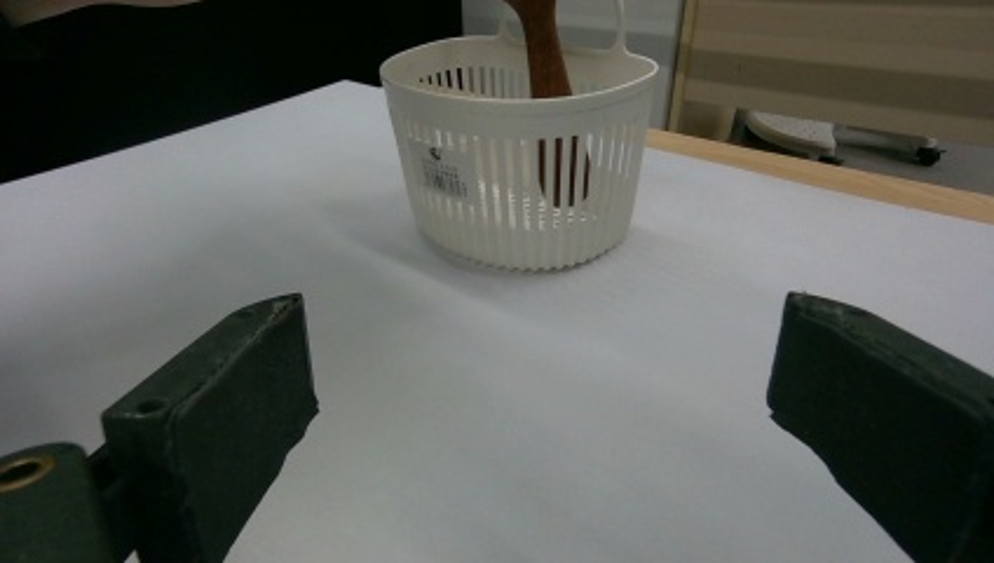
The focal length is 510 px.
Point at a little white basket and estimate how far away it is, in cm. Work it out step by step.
Position in the image: (516, 200)
Edge pixels: (401, 165), (650, 108)
Span in the image = sqrt((650 - 401)^2 + (165 - 108)^2) = 255 px
Actual span ≈ 14.2 cm
Distance = focal length * actual span / span in the image = 510 * 14.2 / 255 = 28.4 cm
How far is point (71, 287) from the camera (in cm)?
30.9
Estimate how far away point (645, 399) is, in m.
0.218
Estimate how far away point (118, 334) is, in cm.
27.1
